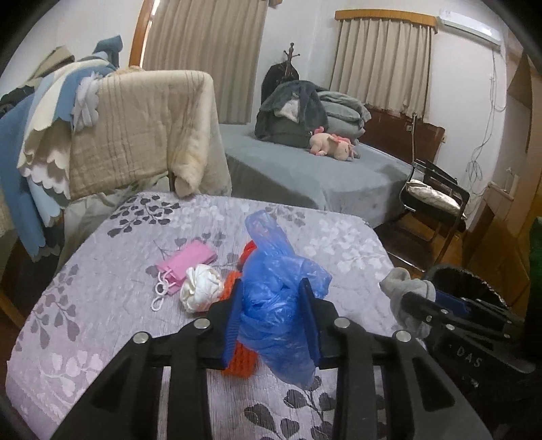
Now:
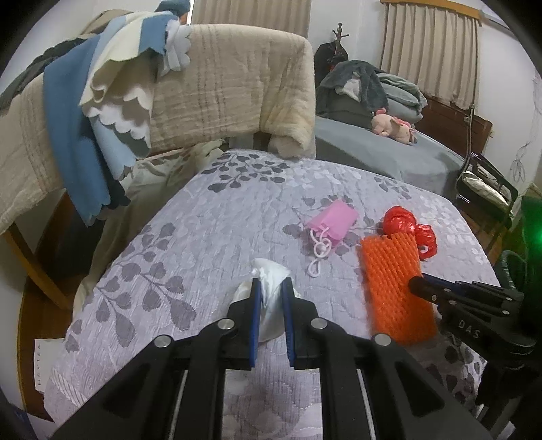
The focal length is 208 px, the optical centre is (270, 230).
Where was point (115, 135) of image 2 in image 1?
[43, 190]
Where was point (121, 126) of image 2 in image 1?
[46, 183]
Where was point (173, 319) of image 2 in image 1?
[68, 333]
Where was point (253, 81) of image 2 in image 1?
[155, 126]
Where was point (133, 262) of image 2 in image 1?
[52, 294]
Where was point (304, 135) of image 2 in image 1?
[192, 175]
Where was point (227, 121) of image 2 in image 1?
[135, 166]
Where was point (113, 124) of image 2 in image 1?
[41, 182]
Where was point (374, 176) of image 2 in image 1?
[266, 205]
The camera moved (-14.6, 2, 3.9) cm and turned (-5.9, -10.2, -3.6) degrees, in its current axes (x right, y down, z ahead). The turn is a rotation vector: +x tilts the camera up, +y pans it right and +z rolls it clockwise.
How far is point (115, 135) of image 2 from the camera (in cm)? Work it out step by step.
Same point in image 1: (43, 190)
Lens distortion: too large to triangulate
Depth: about 22.3 cm
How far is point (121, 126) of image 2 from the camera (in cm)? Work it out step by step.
Same point in image 1: (46, 183)
Lens distortion: too large to triangulate
Depth: about 22.1 cm
